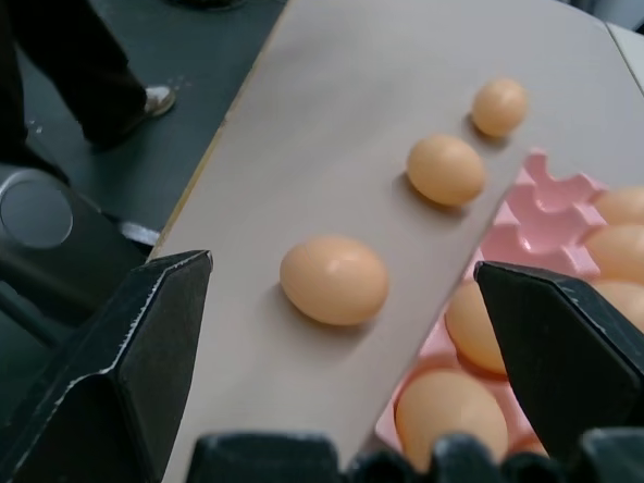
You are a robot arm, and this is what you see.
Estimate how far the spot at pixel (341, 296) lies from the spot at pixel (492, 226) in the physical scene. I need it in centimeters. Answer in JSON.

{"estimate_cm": 9.9}

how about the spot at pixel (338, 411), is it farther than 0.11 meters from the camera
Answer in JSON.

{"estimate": true}

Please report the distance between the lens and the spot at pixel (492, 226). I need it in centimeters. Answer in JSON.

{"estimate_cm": 22.7}

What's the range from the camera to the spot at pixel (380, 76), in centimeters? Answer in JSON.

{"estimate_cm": 34.5}

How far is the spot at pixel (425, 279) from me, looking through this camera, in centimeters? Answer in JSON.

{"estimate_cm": 23.5}

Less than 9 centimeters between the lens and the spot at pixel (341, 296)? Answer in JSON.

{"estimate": false}

